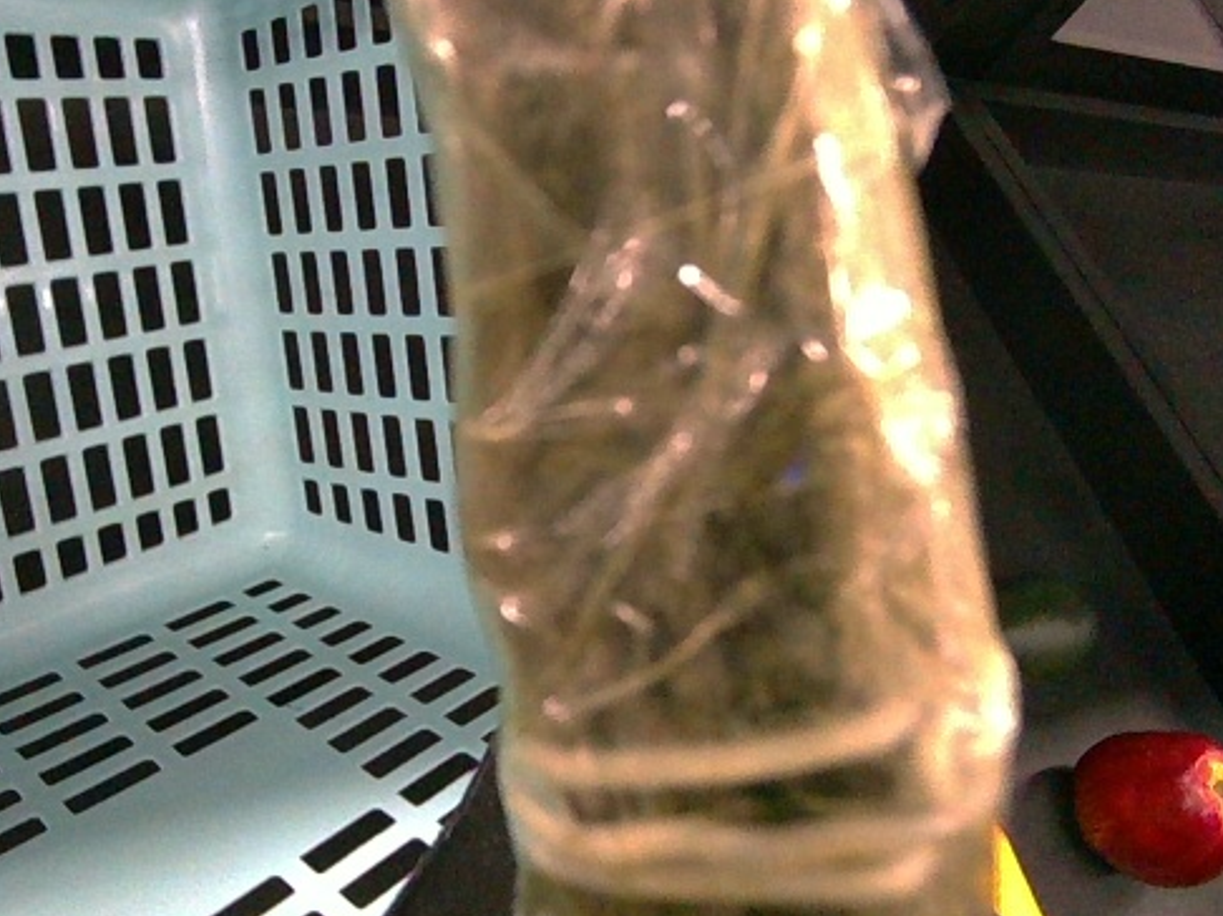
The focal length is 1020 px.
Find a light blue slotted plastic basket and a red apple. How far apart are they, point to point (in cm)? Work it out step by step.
Light blue slotted plastic basket: pixel (106, 680), depth ≈ 29.4 cm
Red apple: pixel (1168, 809), depth ≈ 54.3 cm
Gap in the image plane ≈ 48.9 cm
Depth gap = 54.3 - 29.4 = 24.9 cm
Total distance = √(gap in the image plane² + depth gap²) = √(48.9² + 24.9²) = 54.9 cm
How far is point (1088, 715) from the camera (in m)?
0.639
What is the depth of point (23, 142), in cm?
29.3
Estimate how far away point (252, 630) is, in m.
0.316
